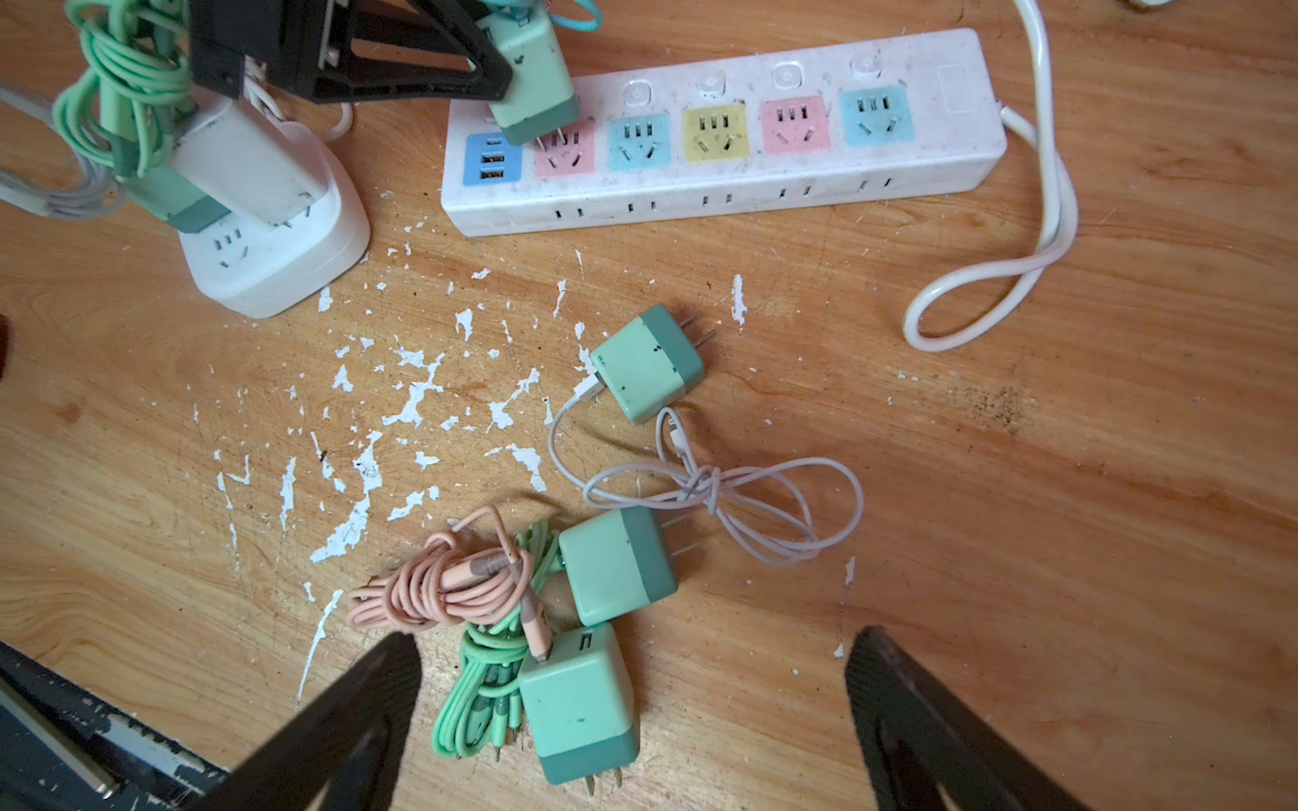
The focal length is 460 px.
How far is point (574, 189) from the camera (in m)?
0.251
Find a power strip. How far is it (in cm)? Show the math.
Location: (913, 176)
Edges: (444, 174), (998, 105)
Size in the image = √((998 − 444)² + (174 − 105)²) = 558 px
Actual size ≈ 29.9 cm
Distance = focal length × actual size ÷ size in the image = 460 × 29.9 ÷ 558 = 24.6 cm
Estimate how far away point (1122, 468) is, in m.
0.212
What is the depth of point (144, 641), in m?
0.245
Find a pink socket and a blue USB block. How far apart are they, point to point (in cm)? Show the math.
Pink socket: pixel (577, 159), depth ≈ 25.5 cm
Blue USB block: pixel (492, 157), depth ≈ 26.3 cm
Difference across the image ≈ 5.0 cm
Depth difference = 26.3 − 25.5 = 0.8 cm
Distance = √(difference across the image² + depth difference²) = √(5.0² + 0.8²) = 5.1 cm
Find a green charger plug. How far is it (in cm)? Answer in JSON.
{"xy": [538, 99], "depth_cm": 22.2}
